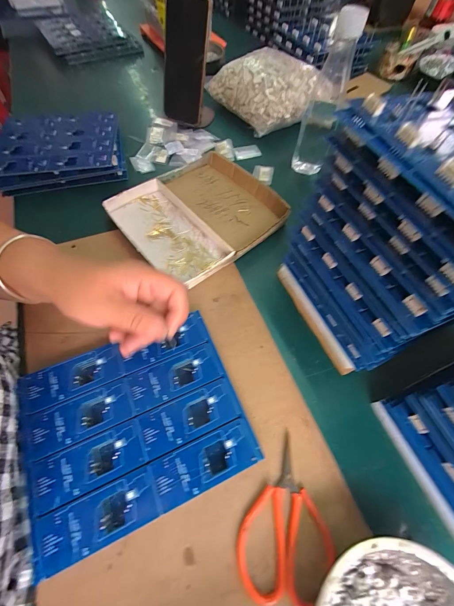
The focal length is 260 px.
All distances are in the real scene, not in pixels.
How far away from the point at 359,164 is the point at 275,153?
359mm

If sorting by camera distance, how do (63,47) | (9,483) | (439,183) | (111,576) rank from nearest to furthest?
(439,183) → (9,483) → (111,576) → (63,47)

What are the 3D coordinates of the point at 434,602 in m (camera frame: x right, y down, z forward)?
(0.160, 0.230, 0.199)

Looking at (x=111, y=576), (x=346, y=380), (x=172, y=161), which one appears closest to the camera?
(x=111, y=576)

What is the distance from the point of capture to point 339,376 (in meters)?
0.289

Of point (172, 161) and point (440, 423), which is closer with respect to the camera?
point (440, 423)

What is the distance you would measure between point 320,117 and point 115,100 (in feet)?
2.045

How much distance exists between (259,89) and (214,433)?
58.1 cm

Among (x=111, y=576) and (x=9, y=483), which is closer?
(x=9, y=483)

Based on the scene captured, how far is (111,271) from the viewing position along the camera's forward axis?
0.668 ft

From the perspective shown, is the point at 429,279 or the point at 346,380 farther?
the point at 346,380

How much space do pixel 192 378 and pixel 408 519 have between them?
0.766 feet

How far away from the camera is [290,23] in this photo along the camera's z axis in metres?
0.700

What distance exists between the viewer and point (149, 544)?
21.7cm

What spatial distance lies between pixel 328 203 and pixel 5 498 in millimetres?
344

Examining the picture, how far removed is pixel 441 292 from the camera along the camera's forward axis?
18.6 cm

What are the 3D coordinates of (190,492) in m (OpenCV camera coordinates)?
(-0.031, 0.161, 0.220)

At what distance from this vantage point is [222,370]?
0.889 ft

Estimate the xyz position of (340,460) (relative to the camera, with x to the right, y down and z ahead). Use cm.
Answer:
(11.2, 15.6, 25.6)

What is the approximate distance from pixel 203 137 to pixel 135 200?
20.3cm

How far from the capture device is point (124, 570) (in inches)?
8.23

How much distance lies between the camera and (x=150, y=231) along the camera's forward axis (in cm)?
37.8

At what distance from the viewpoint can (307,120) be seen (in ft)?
1.319
